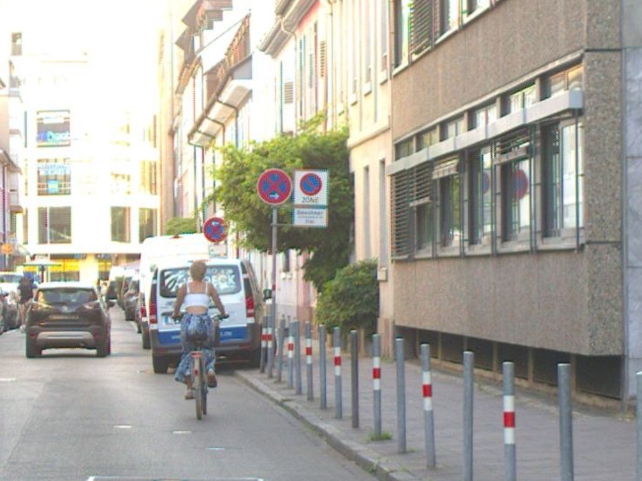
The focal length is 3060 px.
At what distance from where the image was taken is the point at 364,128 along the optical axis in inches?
2406

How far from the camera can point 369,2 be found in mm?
64165

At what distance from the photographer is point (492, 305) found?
41.4m

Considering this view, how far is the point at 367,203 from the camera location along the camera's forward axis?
198 ft

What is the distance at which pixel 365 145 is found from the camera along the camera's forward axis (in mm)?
61036

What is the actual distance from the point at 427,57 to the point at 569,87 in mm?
17341

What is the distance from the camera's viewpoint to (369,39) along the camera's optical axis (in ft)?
210

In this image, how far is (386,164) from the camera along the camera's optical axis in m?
58.5

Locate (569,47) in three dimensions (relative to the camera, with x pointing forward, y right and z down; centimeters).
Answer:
(3403, 274, -211)

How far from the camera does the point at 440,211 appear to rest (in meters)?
48.1

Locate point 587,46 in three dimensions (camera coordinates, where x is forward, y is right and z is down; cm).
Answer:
(3259, 282, -203)

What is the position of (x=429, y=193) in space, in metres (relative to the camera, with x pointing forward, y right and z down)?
(51.32, 1.80, -0.78)

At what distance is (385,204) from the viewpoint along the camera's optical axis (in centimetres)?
5891

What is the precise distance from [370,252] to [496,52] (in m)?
20.7
